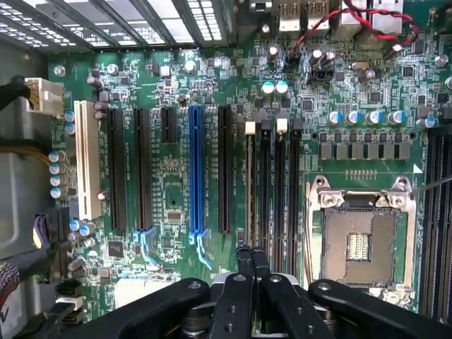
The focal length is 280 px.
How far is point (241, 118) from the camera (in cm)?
19.8
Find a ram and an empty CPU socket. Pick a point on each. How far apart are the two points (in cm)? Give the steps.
Ram: at (248, 190), depth ~ 20.0 cm
Empty CPU socket: at (361, 244), depth ~ 19.8 cm
Gap across the image ~ 8.9 cm
Depth gap = 20.0 - 19.8 = 0.2 cm
Total distance = sqrt(gap across the image**2 + depth gap**2) = sqrt(8.9**2 + 0.2**2) = 8.9 cm
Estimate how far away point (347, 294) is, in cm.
9.5
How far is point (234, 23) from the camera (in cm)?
17.3
